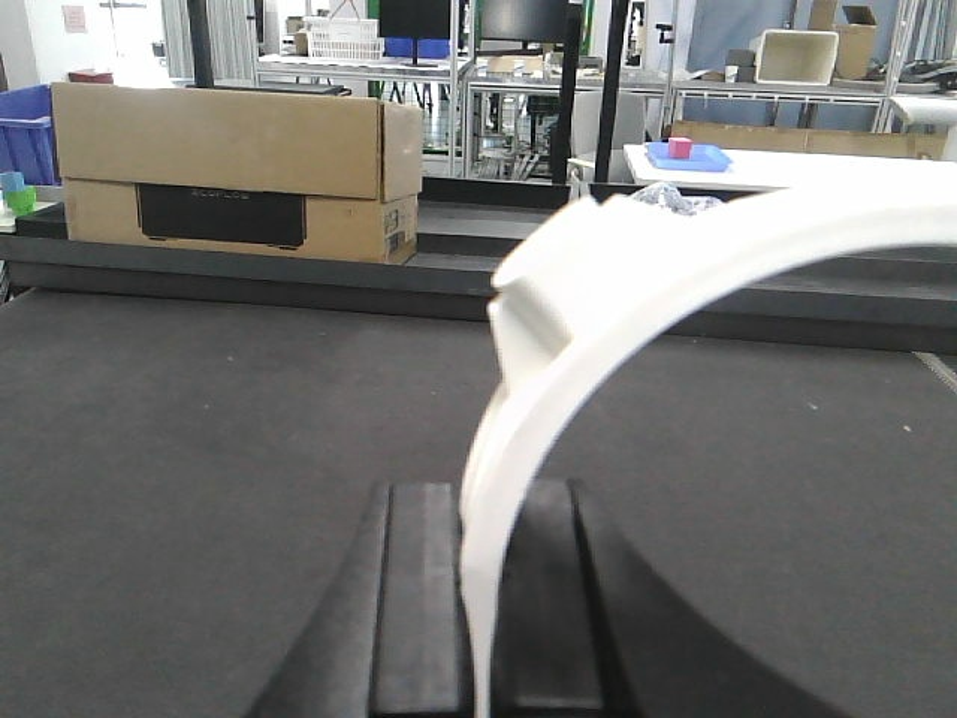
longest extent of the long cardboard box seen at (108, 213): 491 millimetres
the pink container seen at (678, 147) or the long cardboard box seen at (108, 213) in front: the long cardboard box
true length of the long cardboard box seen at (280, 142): 488 millimetres
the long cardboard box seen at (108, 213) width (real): 85 millimetres
